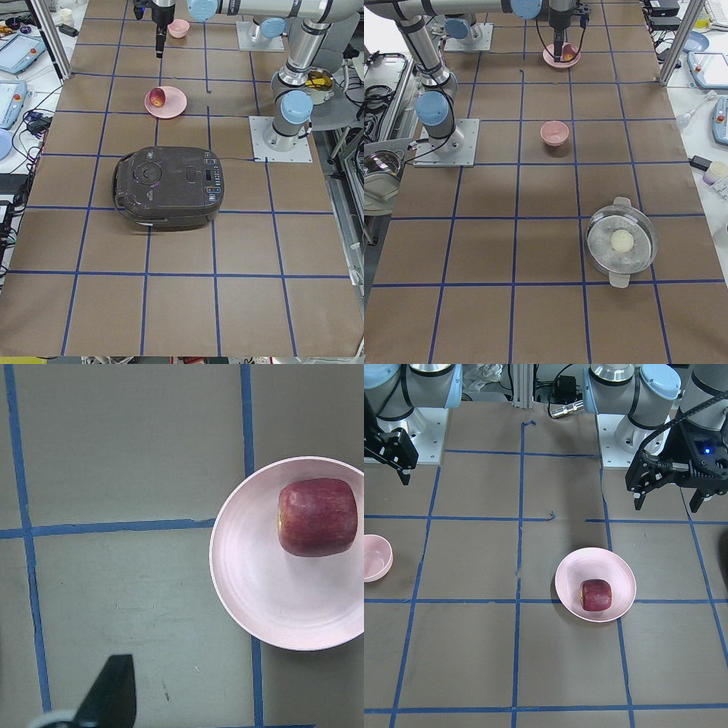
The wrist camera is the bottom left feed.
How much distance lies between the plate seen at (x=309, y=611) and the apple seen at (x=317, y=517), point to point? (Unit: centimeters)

13.1

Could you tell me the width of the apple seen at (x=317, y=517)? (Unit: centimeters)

7.1

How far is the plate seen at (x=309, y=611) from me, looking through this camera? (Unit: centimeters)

48.9

